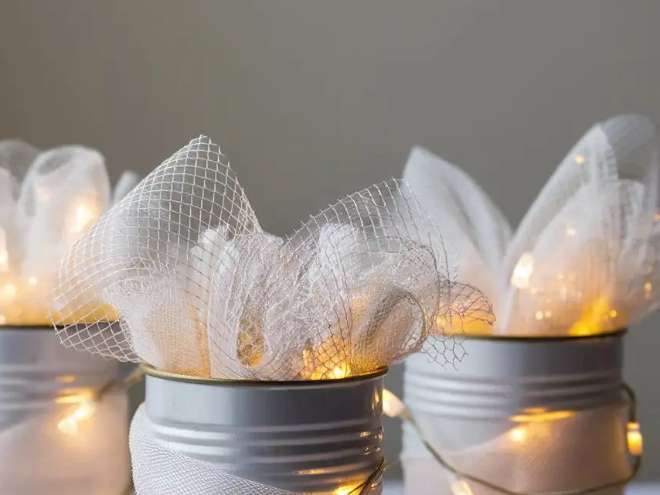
1. Need to know how long the tin can rim located at (257, 384) is before moving on. Report lengths in mm. Return JSON.
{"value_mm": 78}
2. How long do you think the crumpled white tulle located at (256, 280) is (mm)? Return JSON.
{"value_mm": 140}
